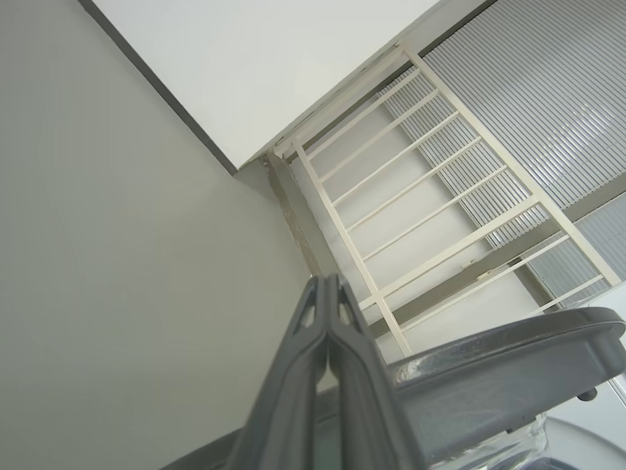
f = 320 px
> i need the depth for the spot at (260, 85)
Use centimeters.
around 127.1 centimeters
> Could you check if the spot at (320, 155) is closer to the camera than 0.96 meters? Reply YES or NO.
NO
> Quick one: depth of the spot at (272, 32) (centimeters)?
around 118.4 centimeters
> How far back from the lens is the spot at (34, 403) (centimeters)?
around 46.7 centimeters
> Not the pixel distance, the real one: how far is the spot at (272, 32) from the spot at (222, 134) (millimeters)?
around 442 millimeters
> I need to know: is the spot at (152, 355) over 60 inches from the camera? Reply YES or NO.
NO
